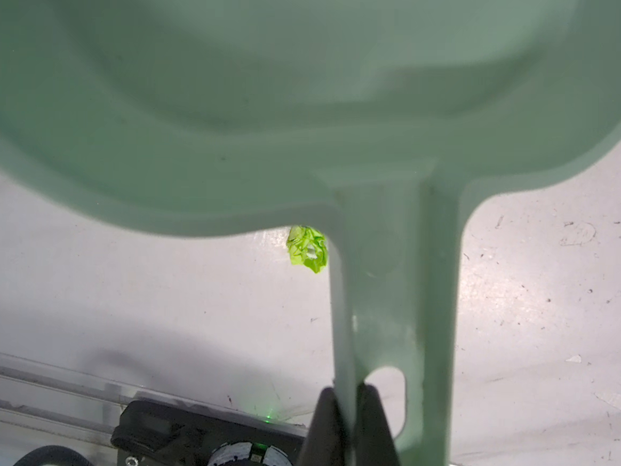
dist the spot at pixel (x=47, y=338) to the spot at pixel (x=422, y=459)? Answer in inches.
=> 10.9 inches
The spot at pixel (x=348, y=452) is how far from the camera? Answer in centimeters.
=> 7.6 centimeters
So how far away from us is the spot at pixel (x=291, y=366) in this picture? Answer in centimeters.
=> 25.3 centimeters
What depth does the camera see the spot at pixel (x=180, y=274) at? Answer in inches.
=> 9.5 inches
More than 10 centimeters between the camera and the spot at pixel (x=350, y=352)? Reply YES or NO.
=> NO
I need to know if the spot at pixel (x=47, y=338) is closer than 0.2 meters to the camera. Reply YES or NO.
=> NO
